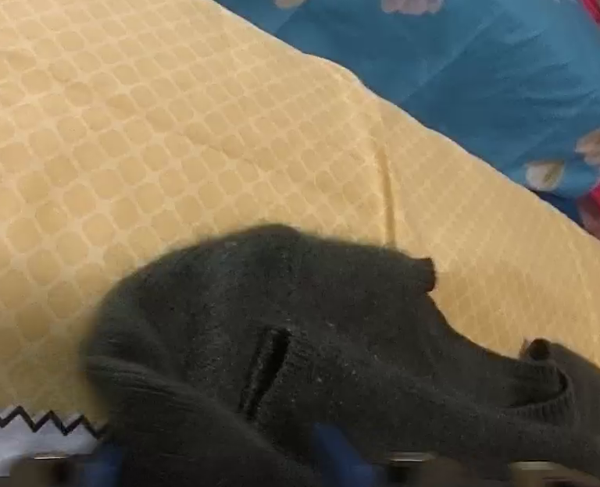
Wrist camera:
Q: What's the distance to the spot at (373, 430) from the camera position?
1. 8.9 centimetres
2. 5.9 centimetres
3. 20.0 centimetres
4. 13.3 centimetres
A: 3. 20.0 centimetres
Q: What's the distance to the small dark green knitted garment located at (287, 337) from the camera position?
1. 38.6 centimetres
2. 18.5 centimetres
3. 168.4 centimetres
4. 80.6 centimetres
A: 2. 18.5 centimetres
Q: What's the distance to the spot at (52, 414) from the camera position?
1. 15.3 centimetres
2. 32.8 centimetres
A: 1. 15.3 centimetres
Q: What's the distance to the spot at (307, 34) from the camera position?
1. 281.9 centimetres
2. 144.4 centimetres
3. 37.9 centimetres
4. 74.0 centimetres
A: 4. 74.0 centimetres
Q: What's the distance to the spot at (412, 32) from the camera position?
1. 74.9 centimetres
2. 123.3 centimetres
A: 1. 74.9 centimetres
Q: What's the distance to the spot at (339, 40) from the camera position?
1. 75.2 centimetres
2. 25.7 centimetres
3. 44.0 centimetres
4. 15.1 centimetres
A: 1. 75.2 centimetres
